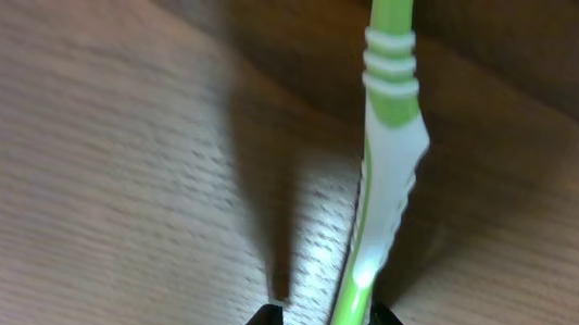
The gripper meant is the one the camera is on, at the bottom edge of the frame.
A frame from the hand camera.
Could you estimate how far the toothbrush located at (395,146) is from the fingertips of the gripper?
2 inches

